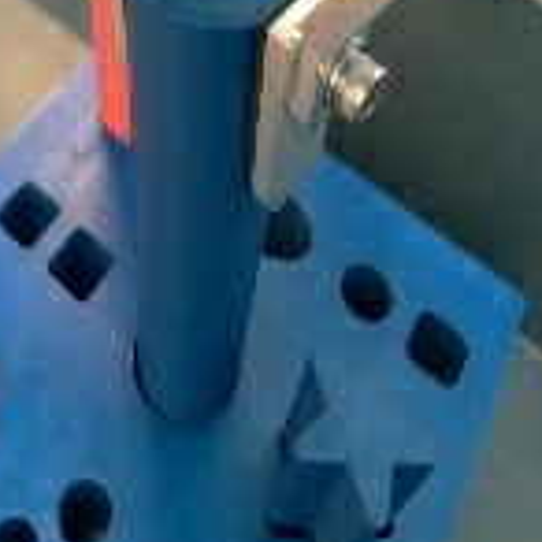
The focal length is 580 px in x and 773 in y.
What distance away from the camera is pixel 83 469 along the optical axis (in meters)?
0.21

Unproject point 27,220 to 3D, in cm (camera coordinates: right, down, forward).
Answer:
(-11.9, -1.8, 27.0)

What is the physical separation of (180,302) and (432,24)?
7.45 inches

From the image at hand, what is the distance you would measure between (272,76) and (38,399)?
5.90 inches

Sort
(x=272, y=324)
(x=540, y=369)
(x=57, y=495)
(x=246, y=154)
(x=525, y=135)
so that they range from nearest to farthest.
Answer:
(x=246, y=154) → (x=57, y=495) → (x=272, y=324) → (x=525, y=135) → (x=540, y=369)

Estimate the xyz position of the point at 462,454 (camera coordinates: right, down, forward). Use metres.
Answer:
(0.073, 0.053, 0.241)

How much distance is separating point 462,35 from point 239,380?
167 mm

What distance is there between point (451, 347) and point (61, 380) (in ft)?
0.55

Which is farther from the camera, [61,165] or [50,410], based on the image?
[61,165]

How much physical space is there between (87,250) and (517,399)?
221 mm

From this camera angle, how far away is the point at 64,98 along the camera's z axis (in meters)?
0.28

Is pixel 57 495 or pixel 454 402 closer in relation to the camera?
pixel 57 495

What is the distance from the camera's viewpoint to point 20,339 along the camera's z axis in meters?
0.22

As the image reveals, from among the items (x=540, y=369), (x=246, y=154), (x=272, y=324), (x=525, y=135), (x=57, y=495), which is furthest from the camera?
(x=540, y=369)

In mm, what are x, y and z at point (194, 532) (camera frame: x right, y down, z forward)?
(-27, 69, 208)

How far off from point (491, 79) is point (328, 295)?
0.380 feet

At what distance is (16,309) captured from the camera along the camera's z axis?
0.23 meters

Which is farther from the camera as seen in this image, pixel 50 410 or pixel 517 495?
pixel 517 495

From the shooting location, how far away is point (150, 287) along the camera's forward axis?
177 millimetres

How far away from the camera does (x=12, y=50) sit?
1.161ft

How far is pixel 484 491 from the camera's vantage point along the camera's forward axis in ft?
0.95

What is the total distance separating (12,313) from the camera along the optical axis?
0.23m

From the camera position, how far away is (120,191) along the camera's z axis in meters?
0.26
